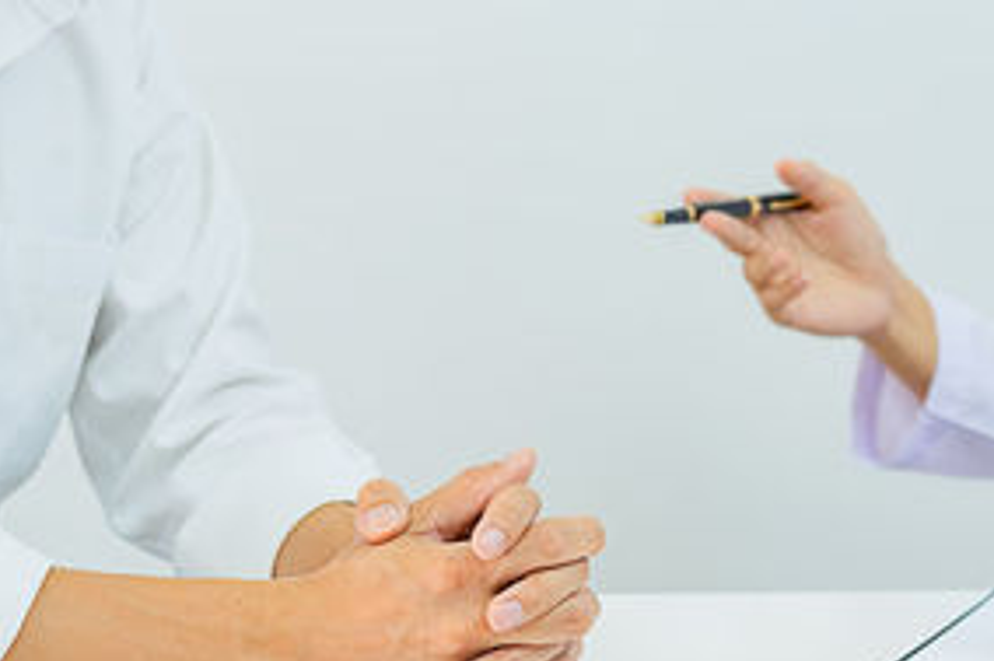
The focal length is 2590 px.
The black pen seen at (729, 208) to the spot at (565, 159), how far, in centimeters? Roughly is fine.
About 51 cm

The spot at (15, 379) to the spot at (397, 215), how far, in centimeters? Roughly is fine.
About 63 cm

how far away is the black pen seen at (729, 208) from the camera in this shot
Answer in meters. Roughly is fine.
About 1.65 m

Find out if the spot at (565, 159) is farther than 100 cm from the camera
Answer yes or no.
Yes

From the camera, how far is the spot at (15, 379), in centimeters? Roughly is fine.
About 154 cm

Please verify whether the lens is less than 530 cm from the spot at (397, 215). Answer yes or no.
Yes

